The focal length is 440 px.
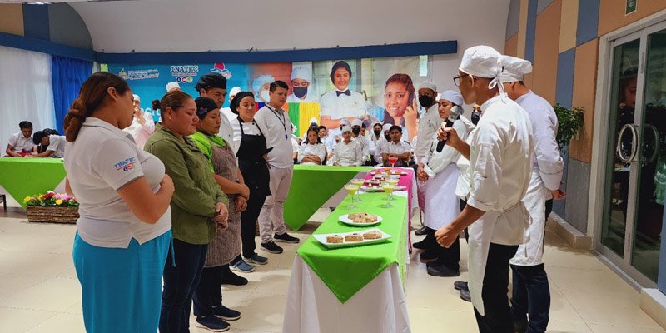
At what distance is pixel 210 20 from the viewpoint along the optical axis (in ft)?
32.2

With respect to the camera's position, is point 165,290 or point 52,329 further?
point 52,329

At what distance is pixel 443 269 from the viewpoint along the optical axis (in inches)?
142

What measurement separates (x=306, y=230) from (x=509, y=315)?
3440 millimetres

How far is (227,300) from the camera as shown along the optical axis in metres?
3.12

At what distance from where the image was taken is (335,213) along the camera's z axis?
247 centimetres

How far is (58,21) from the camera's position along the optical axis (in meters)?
9.68

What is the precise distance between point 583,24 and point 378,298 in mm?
4097

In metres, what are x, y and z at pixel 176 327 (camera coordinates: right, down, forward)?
(-0.74, 0.76, 2.07)

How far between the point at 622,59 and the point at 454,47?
16.5 feet

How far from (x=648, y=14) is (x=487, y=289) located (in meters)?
2.66

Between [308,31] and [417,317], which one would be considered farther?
[308,31]

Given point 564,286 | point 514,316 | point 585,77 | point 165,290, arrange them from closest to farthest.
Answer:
point 165,290
point 514,316
point 564,286
point 585,77

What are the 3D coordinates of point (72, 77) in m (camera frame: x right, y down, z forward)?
(-5.91, -2.03, 9.98)

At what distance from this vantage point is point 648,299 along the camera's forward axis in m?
2.85

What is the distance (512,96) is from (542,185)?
0.55m

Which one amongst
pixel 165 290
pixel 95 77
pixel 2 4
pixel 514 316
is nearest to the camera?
pixel 95 77

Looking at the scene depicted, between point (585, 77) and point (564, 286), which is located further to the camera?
point (585, 77)

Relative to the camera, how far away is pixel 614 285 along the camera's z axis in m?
3.39

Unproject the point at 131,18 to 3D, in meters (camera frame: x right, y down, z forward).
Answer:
(-4.67, -3.42, 10.19)

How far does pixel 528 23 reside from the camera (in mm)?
6734

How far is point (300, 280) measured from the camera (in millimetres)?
1873

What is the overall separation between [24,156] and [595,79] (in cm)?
775
